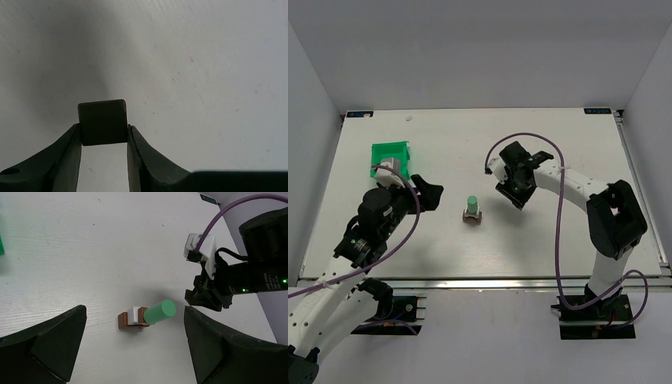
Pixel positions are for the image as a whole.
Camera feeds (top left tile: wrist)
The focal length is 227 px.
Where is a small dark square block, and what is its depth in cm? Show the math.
Location: (101, 122)
Opposite edges: (80, 125), (126, 120)
Apparent size = √((126 - 80)² + (125 - 120)²) = 46 px
Actual size ≈ 2.9 cm
Distance = focal length · actual size / apparent size = 227 · 2.9 / 46 = 14.3 cm
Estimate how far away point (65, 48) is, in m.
0.165
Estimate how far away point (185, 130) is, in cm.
22.4
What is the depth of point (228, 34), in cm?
17.1
